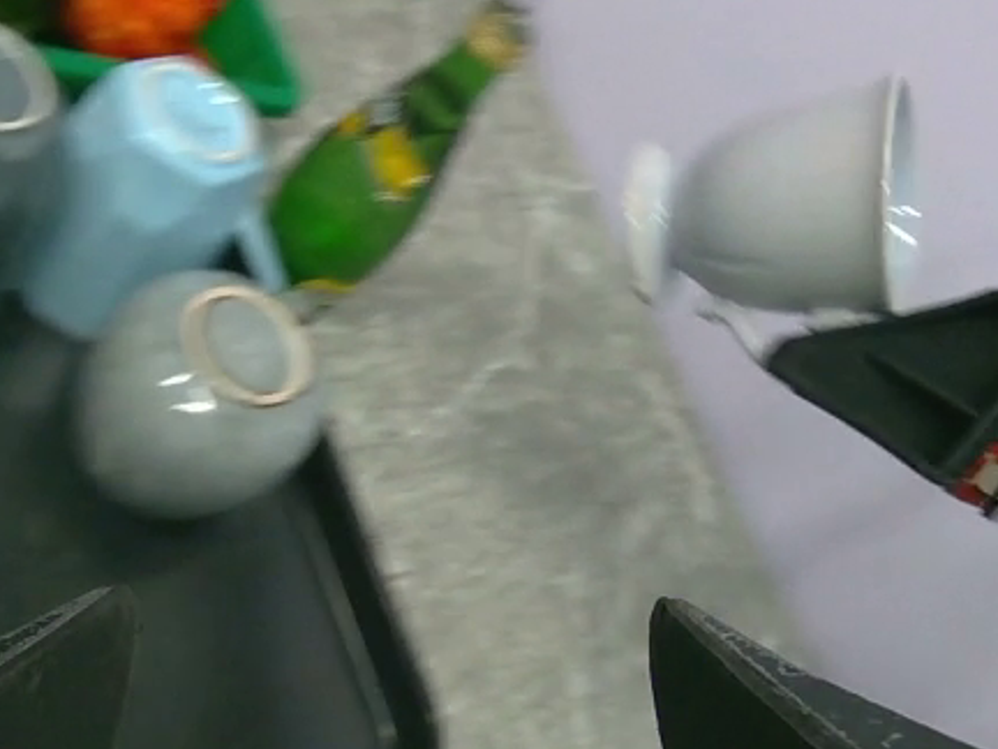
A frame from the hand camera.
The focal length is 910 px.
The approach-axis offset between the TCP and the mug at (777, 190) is 206 millimeters.
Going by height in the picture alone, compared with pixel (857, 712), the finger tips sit higher.
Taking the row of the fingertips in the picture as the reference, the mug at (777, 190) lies above it.
